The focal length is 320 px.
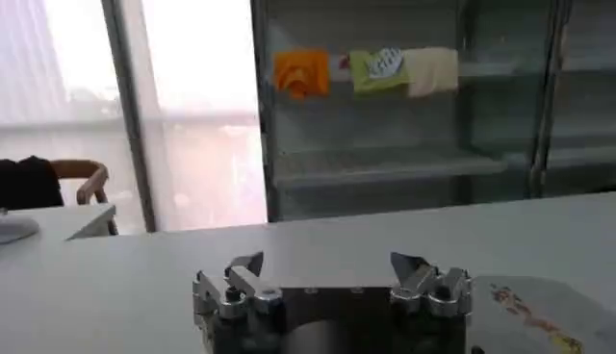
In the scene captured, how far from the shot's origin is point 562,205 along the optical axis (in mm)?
623

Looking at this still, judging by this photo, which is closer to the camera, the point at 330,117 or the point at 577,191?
the point at 330,117

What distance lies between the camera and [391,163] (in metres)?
1.279

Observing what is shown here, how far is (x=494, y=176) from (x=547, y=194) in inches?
18.29

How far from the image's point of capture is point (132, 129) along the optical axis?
1636 mm

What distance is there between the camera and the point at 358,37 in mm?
1430

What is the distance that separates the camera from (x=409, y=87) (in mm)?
1092

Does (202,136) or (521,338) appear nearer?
(521,338)

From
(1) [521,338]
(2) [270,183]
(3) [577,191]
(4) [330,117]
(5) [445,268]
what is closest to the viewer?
(1) [521,338]

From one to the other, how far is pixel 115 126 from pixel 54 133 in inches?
12.66

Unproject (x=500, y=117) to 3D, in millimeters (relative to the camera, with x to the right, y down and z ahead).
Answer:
(932, -309, 1537)

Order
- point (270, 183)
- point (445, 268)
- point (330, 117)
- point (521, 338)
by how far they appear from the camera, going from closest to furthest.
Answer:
point (521, 338) → point (445, 268) → point (270, 183) → point (330, 117)

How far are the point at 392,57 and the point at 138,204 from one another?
152.0cm

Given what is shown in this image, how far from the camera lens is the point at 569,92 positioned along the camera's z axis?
61.76 inches

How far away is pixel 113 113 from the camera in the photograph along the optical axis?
1638 millimetres

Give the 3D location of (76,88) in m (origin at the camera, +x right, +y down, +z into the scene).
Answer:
(-1.183, -0.473, 1.599)

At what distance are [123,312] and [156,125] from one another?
58.01 inches

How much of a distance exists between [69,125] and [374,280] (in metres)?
1.864

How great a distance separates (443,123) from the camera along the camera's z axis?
5.051 ft

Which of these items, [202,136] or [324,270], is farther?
[202,136]

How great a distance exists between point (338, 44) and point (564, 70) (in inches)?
33.90

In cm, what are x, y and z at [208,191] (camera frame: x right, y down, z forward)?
(-55.5, 6.0, 175.1)

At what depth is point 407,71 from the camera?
108.5cm
